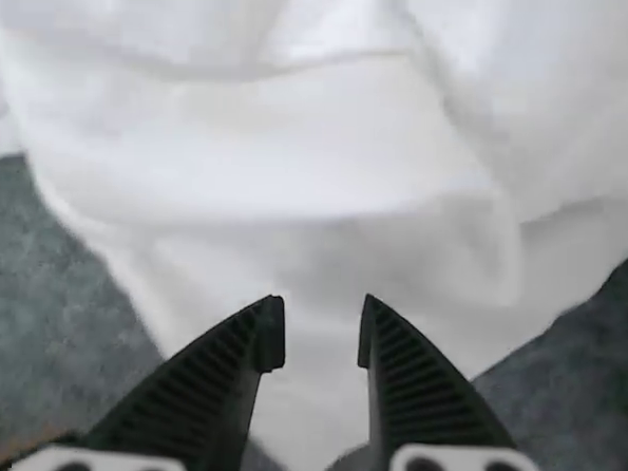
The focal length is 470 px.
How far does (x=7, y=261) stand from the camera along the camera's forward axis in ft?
0.482

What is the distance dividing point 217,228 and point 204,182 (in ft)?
0.048

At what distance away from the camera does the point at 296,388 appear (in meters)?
0.167

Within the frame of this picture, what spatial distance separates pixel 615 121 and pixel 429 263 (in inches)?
2.53

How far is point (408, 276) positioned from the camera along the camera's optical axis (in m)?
0.149

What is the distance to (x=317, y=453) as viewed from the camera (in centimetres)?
17.8

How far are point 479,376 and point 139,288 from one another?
4.64 inches

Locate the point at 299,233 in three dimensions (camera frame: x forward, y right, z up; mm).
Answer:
(143, -4, 0)

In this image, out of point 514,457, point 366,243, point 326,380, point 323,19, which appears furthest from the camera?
point 326,380

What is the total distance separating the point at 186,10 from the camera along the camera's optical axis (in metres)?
0.119

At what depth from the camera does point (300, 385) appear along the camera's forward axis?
0.166m

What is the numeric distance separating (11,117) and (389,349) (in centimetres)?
11.7

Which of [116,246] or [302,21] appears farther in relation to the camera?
[116,246]

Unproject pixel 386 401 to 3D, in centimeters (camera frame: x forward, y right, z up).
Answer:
(9.1, 1.4, -3.2)

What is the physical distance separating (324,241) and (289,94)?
44 mm

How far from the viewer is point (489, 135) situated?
0.433 feet

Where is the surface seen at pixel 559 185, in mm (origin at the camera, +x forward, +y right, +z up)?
(138, 71, 15)

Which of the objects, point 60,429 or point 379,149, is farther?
point 60,429

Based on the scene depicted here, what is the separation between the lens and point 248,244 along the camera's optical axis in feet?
0.475

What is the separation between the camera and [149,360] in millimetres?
162

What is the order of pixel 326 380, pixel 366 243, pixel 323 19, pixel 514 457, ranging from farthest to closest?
1. pixel 326 380
2. pixel 366 243
3. pixel 323 19
4. pixel 514 457
